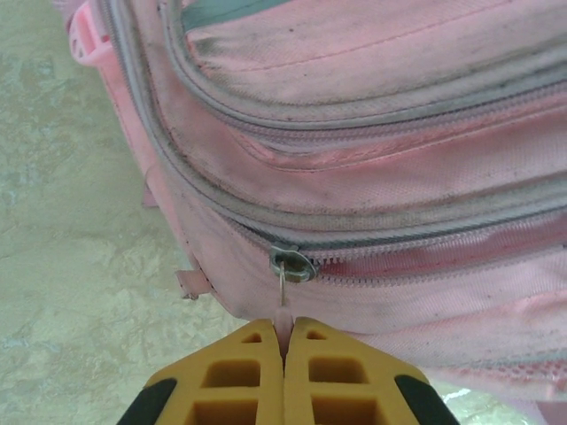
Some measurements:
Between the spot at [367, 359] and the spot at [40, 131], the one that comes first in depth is the spot at [367, 359].
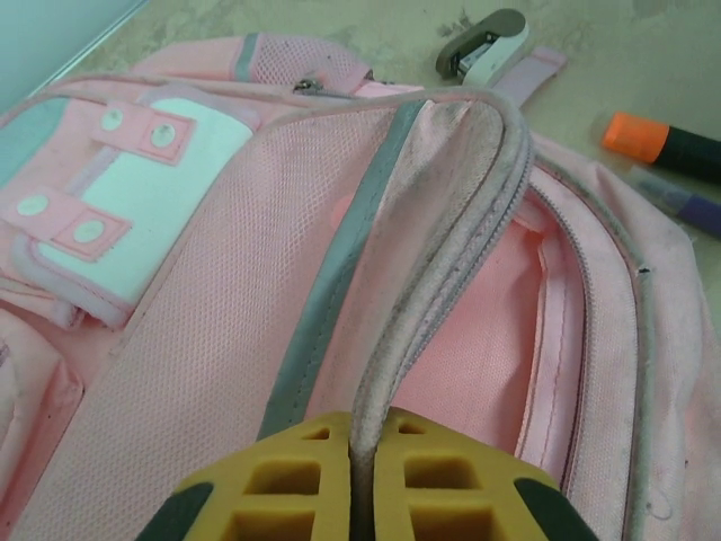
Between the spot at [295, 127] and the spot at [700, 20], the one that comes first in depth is the spot at [295, 127].
